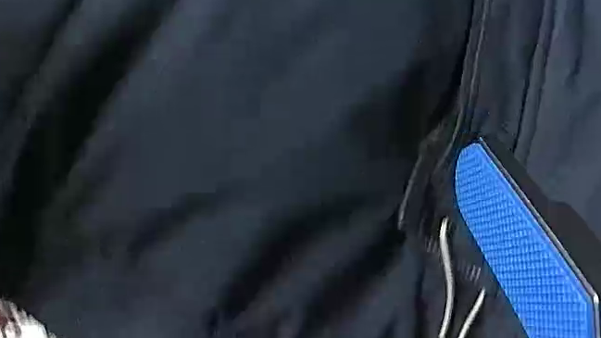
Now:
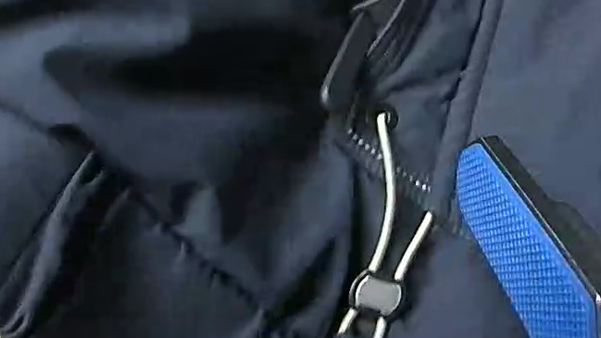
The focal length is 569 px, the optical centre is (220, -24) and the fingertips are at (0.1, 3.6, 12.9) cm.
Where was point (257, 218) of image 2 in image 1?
[339, 318]
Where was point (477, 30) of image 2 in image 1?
[517, 143]
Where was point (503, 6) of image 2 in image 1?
[536, 124]
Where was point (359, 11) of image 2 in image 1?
[423, 146]
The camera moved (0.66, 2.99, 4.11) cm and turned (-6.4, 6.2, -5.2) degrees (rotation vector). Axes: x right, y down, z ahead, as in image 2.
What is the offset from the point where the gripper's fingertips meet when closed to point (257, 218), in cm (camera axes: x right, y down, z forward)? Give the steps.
In image 1: (339, 318)
Lens distortion: too large to triangulate
Estimated depth: about 10.8 cm
Right of the camera: about 0.7 cm
Down from the camera: about 4.9 cm
From the fingertips = (right, down, depth) - fingertips = (0.7, 4.9, 10.8) - (0.1, 3.6, 12.9) = (0.6, 1.3, -2.1) cm
Between the fingers? yes
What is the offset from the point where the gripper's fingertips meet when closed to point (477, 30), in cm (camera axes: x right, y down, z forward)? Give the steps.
In image 1: (517, 143)
Lens distortion: too large to triangulate
Estimated depth: about 14.0 cm
Right of the camera: about 6.8 cm
Down from the camera: about 1.4 cm
From the fingertips = (right, down, depth) - fingertips = (6.8, 1.4, 14.0) - (0.1, 3.6, 12.9) = (6.7, -2.2, 1.1) cm
Between the fingers? no
